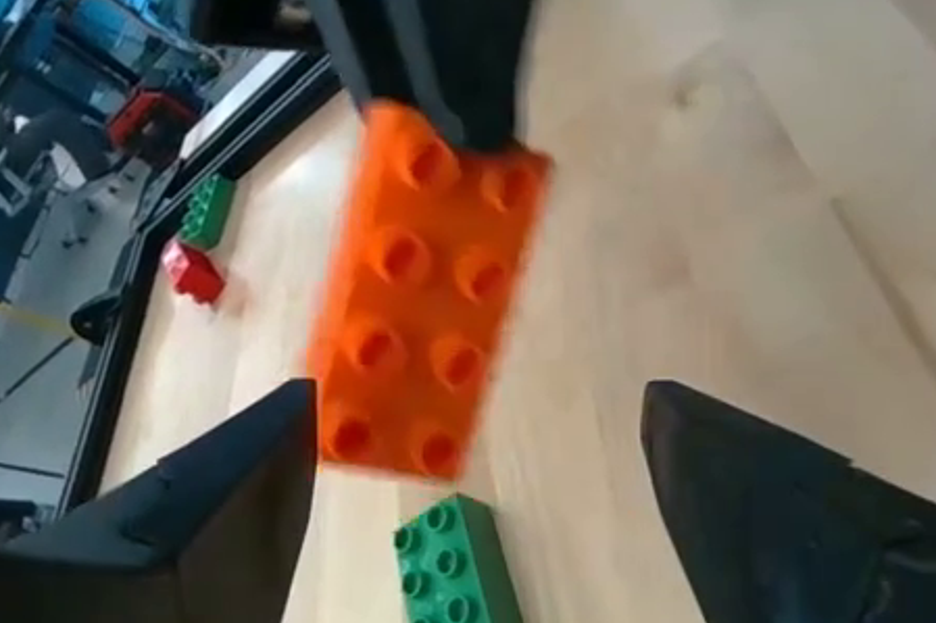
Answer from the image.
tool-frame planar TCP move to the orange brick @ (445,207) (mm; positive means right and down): [-7, -31]
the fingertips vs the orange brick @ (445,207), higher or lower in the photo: lower
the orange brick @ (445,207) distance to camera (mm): 113
